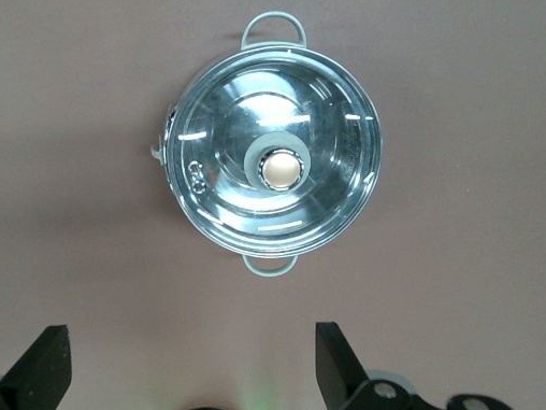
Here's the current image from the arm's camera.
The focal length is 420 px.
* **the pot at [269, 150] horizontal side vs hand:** right
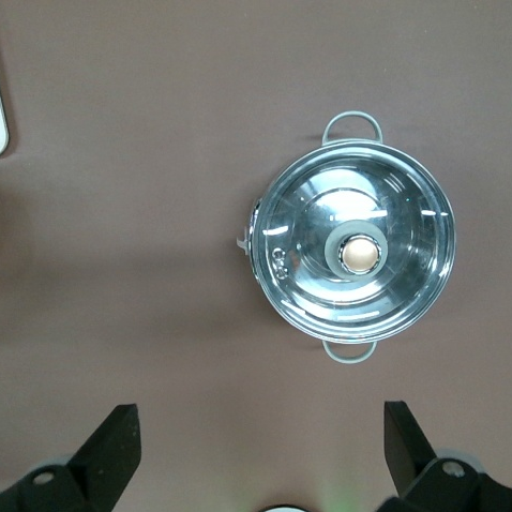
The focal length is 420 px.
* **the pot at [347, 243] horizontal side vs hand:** right
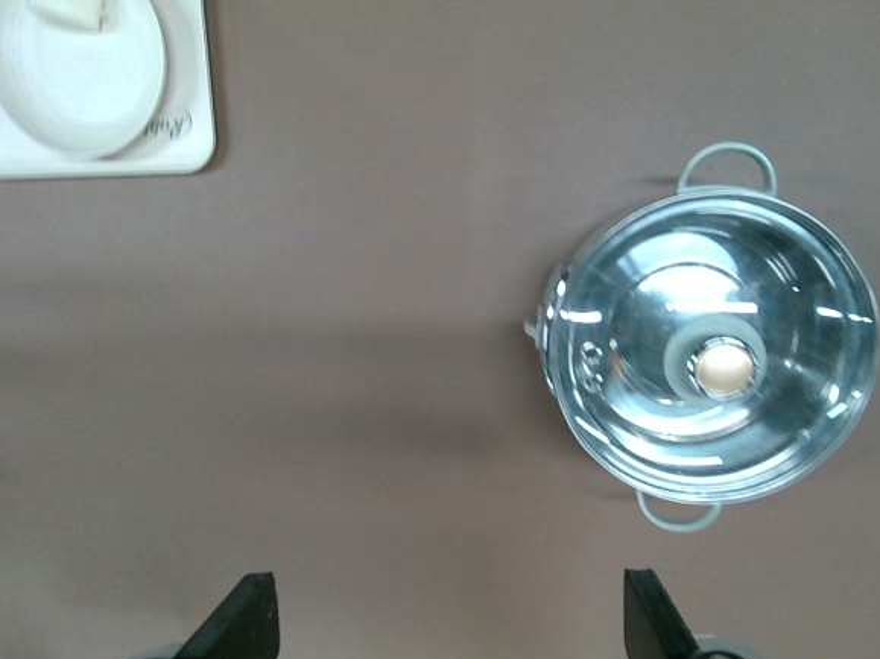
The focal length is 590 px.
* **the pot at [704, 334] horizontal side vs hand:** right
